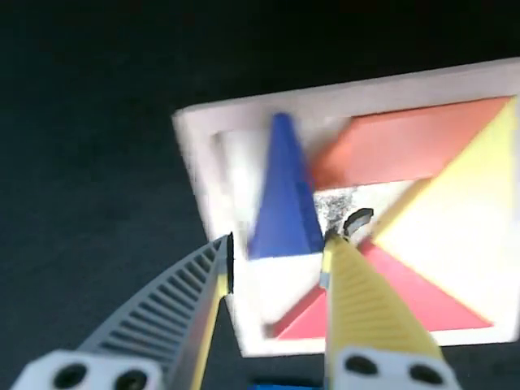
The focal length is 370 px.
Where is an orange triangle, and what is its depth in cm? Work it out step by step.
Location: (398, 146)
Endpoints: (406, 110), (416, 180)
Apparent size = √((416 − 406)² + (180 − 110)²) = 71 px
Actual size ≈ 2.6 cm
Depth = focal length × actual size / apparent size = 370 × 2.6 / 71 = 13.5 cm
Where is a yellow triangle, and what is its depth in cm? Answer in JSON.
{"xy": [455, 220], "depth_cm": 13.9}
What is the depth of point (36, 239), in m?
0.162
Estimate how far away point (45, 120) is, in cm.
13.7
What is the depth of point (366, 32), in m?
0.118
